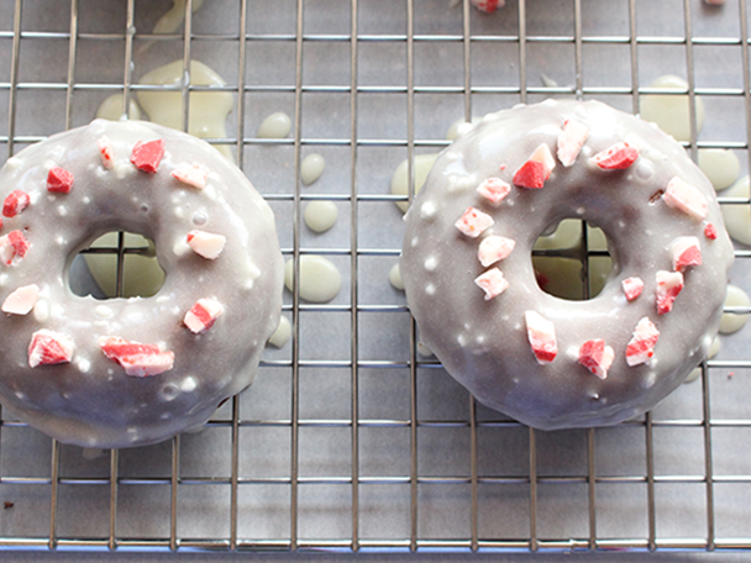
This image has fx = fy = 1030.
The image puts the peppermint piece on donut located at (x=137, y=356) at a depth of 24.3 cm.
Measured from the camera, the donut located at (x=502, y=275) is 24.7 cm away.
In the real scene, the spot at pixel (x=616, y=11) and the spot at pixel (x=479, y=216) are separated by 9.4 cm, point to point.
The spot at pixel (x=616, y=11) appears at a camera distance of 29.9 cm.
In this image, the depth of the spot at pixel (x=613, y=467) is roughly 28.9 cm.
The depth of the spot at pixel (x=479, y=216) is 24.8 cm.
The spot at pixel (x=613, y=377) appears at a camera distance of 24.9 cm.
